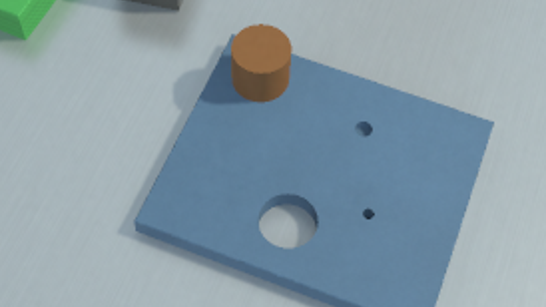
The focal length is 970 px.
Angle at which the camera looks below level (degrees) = 60
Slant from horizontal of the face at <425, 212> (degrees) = 0
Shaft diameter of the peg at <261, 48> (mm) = 24
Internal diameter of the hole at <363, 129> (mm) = 7
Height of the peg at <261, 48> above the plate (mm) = 21
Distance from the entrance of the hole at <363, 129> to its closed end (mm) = 4
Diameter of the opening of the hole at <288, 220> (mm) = 23
